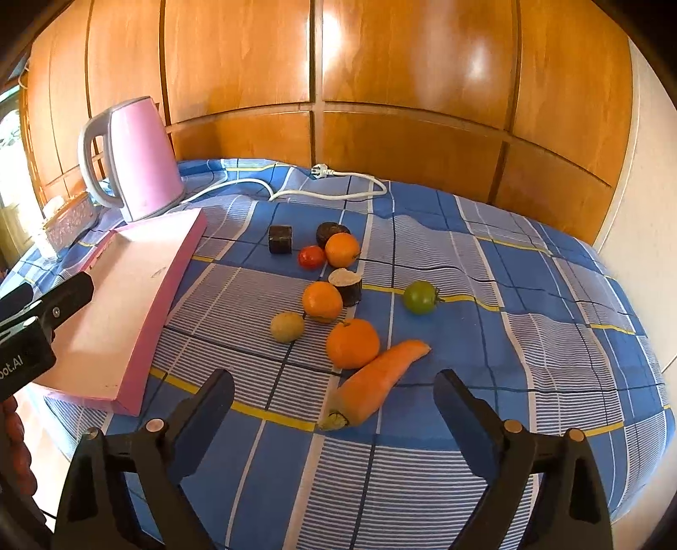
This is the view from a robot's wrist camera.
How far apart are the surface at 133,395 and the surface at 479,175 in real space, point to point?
619 millimeters

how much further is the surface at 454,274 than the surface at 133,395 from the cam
139 millimeters

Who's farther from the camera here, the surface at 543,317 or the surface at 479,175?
The surface at 479,175

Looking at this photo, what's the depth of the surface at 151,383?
169 millimeters

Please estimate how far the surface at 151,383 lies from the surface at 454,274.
328 millimeters

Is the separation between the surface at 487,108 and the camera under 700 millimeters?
Yep

